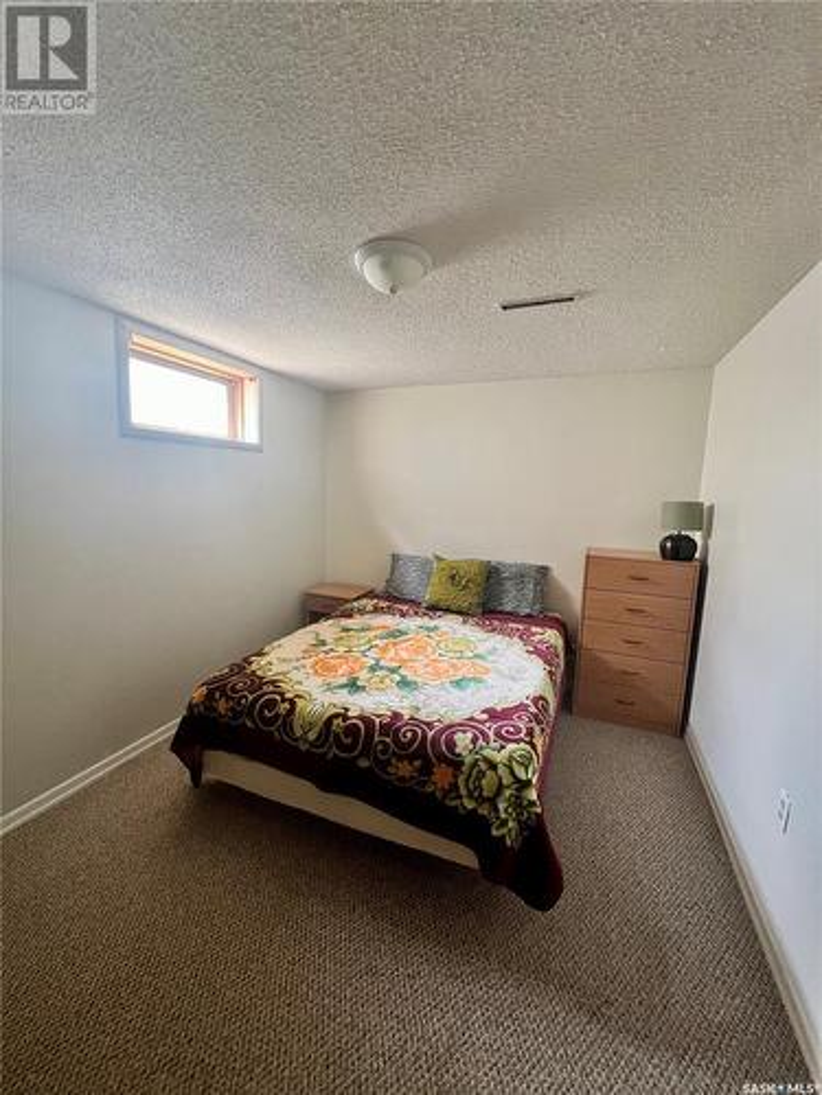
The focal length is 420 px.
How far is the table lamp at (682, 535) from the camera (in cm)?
244.7
